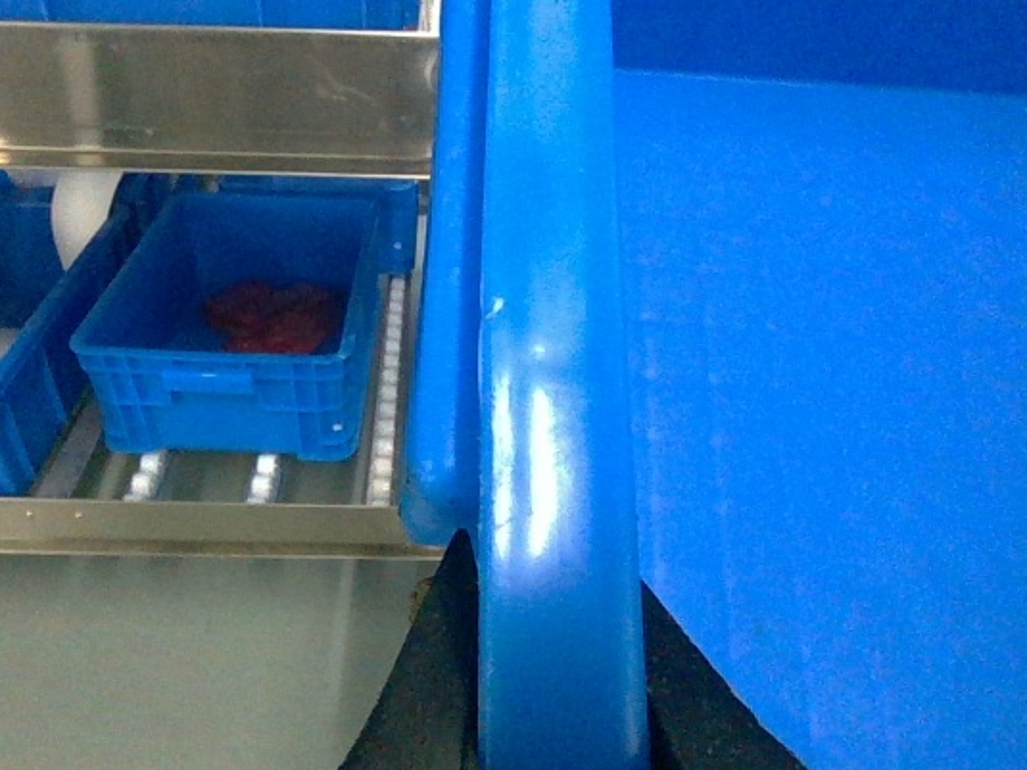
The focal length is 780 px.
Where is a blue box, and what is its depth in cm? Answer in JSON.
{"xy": [169, 390], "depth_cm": 91.6}
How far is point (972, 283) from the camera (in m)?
0.277
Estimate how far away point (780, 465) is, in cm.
24.5
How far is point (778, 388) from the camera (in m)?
0.257
